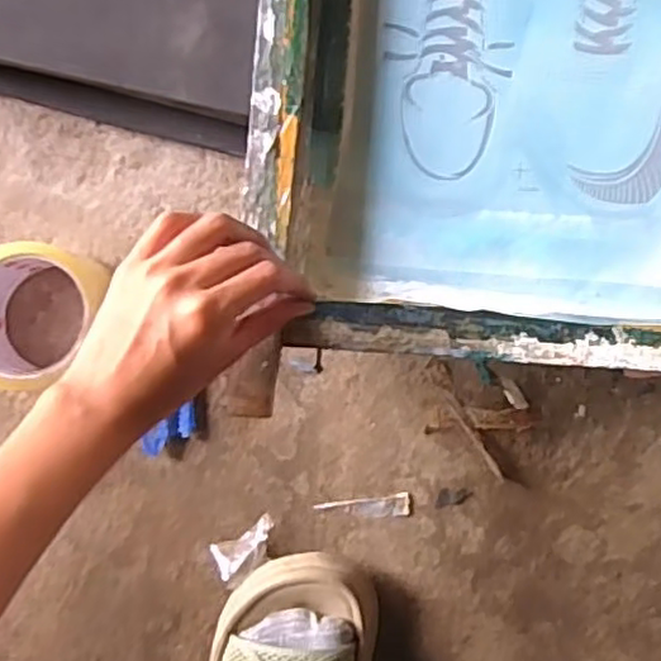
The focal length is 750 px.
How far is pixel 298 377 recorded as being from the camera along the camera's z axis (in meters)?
0.557

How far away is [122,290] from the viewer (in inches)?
15.50

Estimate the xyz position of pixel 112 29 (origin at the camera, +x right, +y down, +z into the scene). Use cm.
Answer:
(-13.7, -19.7, 51.0)

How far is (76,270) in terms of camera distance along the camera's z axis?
53.8 cm

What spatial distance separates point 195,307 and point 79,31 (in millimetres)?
252

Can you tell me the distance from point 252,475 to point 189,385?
7.04 inches

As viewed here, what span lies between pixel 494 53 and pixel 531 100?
3.9cm

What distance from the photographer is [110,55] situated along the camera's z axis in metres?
0.510

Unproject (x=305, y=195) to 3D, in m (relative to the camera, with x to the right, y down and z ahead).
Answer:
(-0.012, -0.088, 0.491)

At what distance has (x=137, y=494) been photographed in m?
0.569

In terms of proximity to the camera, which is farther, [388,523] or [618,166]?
[388,523]

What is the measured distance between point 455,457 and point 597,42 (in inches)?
11.88

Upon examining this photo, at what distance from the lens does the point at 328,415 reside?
55.1cm

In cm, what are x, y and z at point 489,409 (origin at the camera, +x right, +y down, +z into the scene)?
(11.6, 5.6, 53.1)

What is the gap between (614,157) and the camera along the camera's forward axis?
46.5 cm

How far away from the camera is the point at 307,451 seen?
0.552 metres

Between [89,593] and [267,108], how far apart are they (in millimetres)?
355

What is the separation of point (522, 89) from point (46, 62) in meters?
0.307

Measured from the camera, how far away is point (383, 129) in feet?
1.595

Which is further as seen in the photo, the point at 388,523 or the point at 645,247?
the point at 388,523
